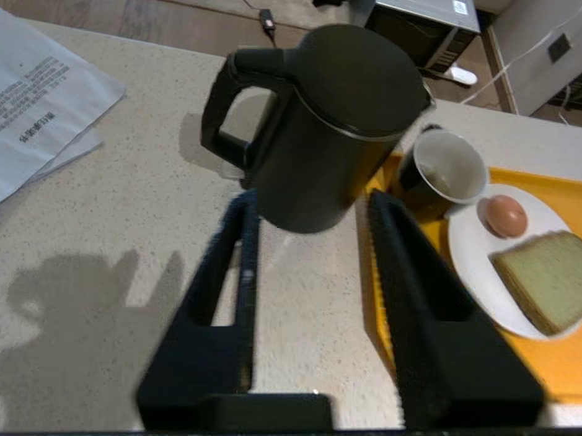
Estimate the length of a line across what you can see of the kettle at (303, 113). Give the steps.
Physical span ≈ 20.3 cm
Endpoints: (244, 187), (370, 31)
Span in pixels = √((370 - 244)² + (187 - 31)²) = 201 px
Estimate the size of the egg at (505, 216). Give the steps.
Physical span ≈ 4.8 cm
Endpoints: (485, 216), (526, 216)
Span in pixels = 526 - 485 = 41 px
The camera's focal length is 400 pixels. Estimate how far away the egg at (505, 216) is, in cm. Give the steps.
Distance = focal length · physical span / span in pixels = 400 · 4.8 / 41 = 46.8 cm
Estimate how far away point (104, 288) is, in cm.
38.6
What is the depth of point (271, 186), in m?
0.411
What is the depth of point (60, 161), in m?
0.425
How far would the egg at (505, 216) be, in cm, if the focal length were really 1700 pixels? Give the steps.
Distance = focal length · physical span / span in pixels = 1700 · 4.8 / 41 = 199.0 cm
